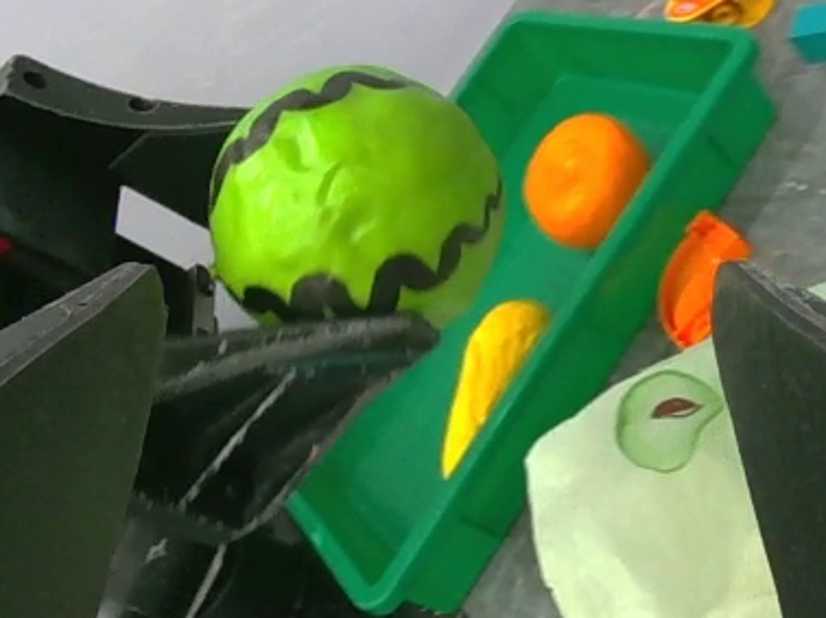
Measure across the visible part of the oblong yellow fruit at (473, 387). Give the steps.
Actual size ≈ 9.0 cm
Opposite edges: (444, 435), (527, 302)
Apparent size = √((527 − 444)² + (435 − 302)²) = 157 px
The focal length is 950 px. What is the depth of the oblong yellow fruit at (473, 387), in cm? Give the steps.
Depth = focal length × actual size ÷ apparent size = 950 × 9.0 ÷ 157 = 54.5 cm
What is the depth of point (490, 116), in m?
0.719
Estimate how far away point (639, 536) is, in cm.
34.5
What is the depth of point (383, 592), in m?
0.464
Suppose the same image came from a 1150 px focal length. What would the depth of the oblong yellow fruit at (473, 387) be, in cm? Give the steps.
Depth = focal length × actual size ÷ apparent size = 1150 × 9.0 ÷ 157 = 65.9 cm
